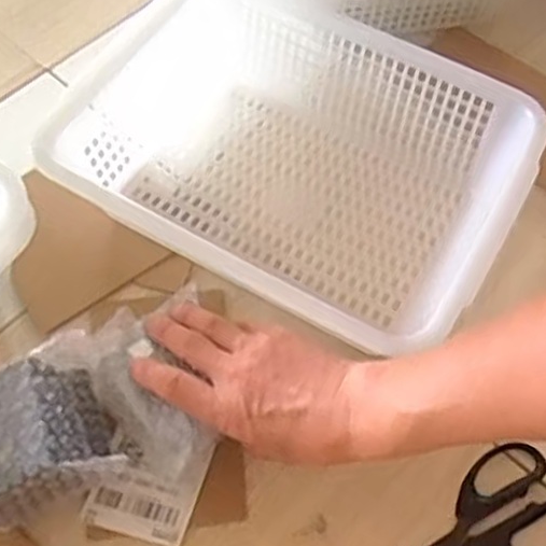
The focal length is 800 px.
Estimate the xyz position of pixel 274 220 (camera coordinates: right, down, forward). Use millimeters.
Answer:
(1, -47, 708)

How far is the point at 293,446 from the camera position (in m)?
0.517

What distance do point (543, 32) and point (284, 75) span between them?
0.885 ft

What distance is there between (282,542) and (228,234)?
0.850 feet

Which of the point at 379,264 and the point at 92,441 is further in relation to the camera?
the point at 379,264

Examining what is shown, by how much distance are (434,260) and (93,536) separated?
34.6 centimetres

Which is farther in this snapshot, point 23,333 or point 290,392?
point 23,333

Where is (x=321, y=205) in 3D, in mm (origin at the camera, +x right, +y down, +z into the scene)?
(43, -61, 714)

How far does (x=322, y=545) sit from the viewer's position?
57.8 centimetres

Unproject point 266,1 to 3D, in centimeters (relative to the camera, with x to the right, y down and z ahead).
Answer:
(-0.6, -24.1, 70.4)

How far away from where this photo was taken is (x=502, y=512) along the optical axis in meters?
0.579

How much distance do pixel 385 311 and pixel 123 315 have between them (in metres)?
0.210

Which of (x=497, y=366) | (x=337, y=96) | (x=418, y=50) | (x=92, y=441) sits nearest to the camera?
(x=497, y=366)

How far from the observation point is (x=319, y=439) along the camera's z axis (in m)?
0.504

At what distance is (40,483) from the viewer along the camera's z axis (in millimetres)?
529

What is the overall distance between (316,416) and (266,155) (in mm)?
311

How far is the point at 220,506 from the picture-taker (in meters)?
0.591

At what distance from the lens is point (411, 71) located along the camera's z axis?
2.220 ft

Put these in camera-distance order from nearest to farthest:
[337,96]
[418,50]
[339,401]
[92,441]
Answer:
[339,401]
[92,441]
[418,50]
[337,96]

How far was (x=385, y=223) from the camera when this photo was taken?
0.701 meters

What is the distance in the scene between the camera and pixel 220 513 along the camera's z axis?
589 mm

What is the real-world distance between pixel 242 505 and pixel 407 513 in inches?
4.68

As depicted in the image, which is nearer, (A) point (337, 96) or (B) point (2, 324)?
(B) point (2, 324)
